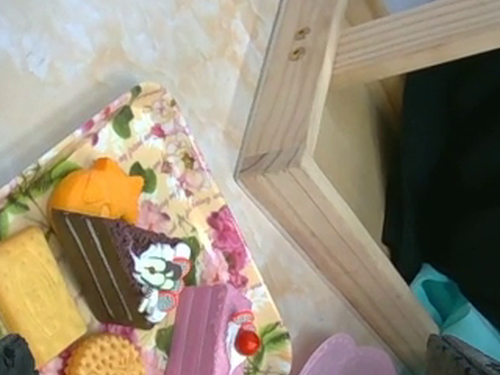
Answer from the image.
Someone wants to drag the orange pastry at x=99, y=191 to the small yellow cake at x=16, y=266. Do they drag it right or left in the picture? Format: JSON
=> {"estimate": "left"}
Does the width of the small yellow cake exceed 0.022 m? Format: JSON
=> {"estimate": true}
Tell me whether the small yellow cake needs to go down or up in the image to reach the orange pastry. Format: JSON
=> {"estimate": "up"}
